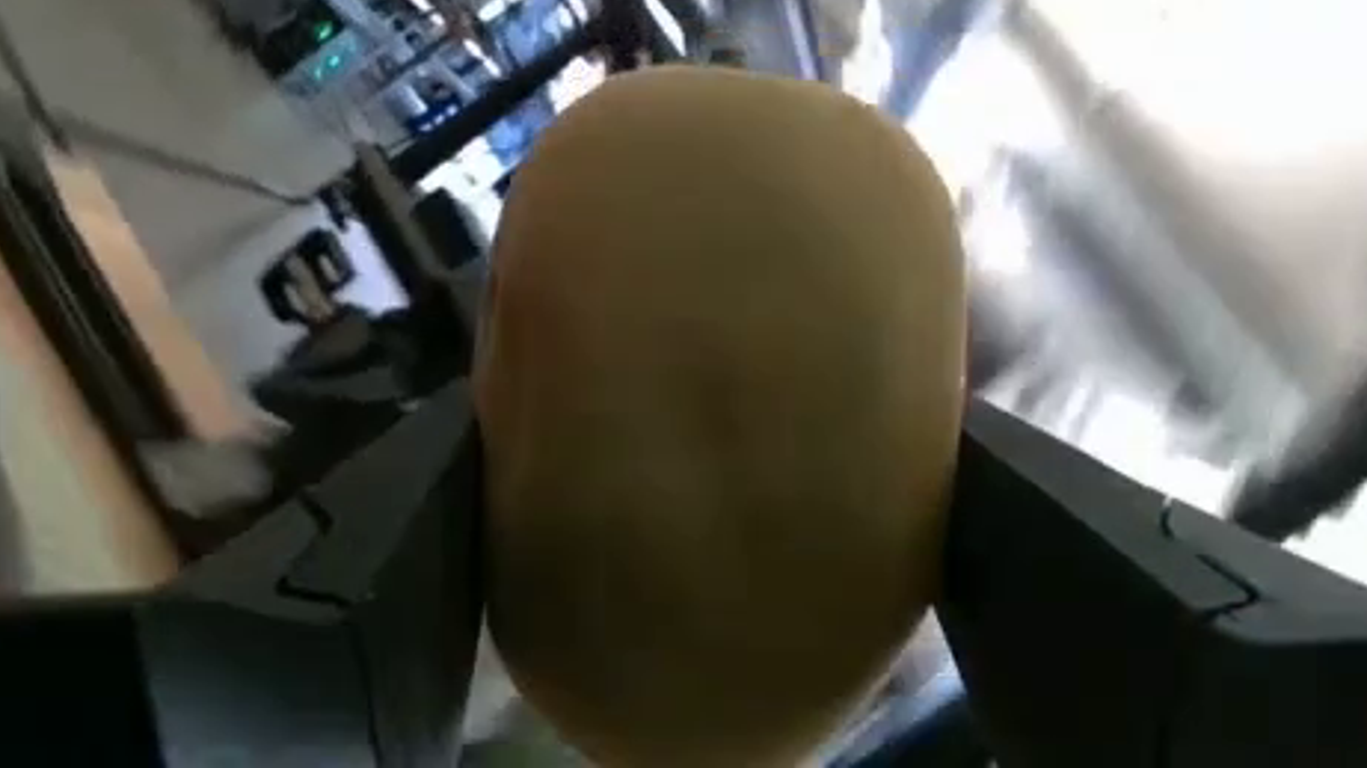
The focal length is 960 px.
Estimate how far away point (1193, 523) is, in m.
0.070
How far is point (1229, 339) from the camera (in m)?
3.141
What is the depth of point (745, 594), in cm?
8.5
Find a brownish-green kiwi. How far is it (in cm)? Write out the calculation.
Pixel: (725, 298)
Edges: (478, 416), (962, 416)
Apparent size = 962 − 478 = 484 px
True size ≈ 4.5 cm
Depth = focal length × true size ÷ apparent size = 960 × 4.5 ÷ 484 = 8.9 cm
